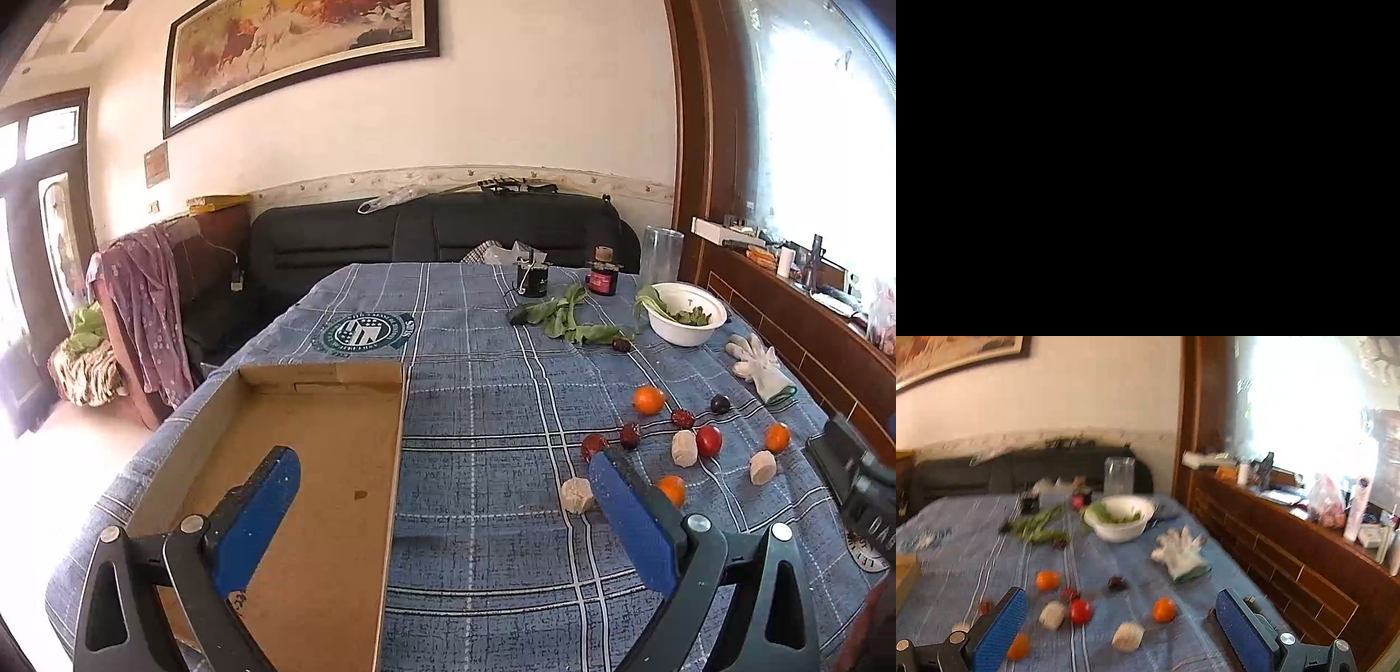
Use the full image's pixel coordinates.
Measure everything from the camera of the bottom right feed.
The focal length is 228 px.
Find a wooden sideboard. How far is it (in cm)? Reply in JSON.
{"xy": [1291, 564], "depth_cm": 48.9}
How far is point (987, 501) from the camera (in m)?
0.68
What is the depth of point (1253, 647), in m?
0.07
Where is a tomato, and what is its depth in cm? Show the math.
Position in the image: (1080, 611)
Edges: (1068, 611), (1093, 611)
Span in the image = 1093 - 1068 = 25 px
Actual span ≈ 3.1 cm
Depth = focal length × actual span / span in the image = 228 × 3.1 / 25 = 28.3 cm
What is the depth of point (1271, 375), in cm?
82.4
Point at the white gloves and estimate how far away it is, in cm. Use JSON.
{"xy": [1181, 551], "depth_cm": 41.3}
